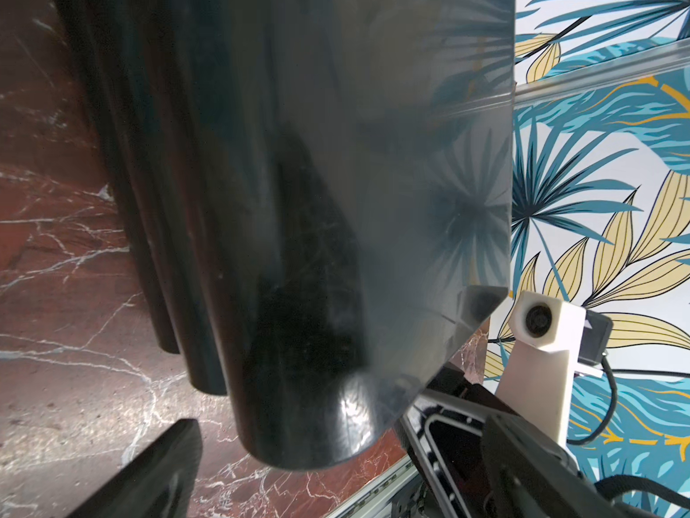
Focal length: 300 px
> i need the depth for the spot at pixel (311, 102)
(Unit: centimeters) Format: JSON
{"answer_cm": 7.8}
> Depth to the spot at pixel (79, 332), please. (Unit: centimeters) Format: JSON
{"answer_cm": 18.6}
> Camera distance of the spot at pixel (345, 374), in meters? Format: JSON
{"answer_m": 0.090}
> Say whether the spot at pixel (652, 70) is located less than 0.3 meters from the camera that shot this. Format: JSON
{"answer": false}
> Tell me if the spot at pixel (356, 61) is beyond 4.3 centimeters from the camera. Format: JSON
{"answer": true}
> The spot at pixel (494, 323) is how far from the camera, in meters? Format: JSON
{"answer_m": 0.768}
